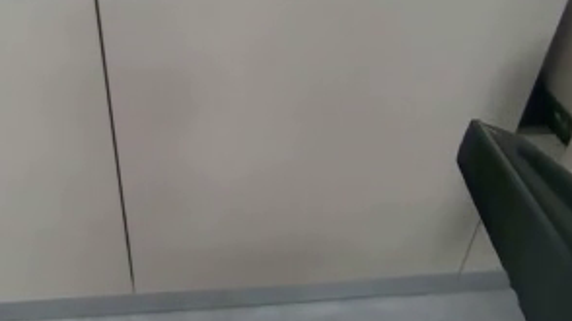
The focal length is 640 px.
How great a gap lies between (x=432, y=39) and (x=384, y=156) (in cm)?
14.3

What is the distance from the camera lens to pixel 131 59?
1.813 feet

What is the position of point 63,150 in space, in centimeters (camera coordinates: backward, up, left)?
(-60.9, 1.0, 22.3)

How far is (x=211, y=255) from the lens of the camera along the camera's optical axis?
75.8 cm

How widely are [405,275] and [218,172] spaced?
32.4 centimetres

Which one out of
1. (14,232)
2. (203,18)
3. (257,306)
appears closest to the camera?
(203,18)

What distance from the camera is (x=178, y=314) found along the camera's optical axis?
0.838 metres

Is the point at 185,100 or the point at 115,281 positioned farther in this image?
the point at 115,281

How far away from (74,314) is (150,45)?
43.8 centimetres

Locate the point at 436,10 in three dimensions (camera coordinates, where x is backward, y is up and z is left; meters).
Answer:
(-0.582, 0.130, -0.126)

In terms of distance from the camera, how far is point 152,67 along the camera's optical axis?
1.847 feet

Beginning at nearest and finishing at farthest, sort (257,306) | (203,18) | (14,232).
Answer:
(203,18) < (14,232) < (257,306)

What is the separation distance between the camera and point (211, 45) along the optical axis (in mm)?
560

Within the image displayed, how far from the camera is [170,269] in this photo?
2.504 ft

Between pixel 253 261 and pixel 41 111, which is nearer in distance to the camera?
pixel 41 111

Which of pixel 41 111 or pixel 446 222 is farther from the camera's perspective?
pixel 446 222

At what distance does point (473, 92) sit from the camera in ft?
2.152

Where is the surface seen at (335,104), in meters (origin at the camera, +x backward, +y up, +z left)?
(-0.633, 0.054, -0.044)

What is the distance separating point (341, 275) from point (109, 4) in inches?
18.50

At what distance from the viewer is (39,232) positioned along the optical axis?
2.235ft

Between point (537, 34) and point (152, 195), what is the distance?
0.401 metres

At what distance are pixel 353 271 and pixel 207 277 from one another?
0.613 feet

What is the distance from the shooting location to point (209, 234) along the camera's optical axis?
2.394ft
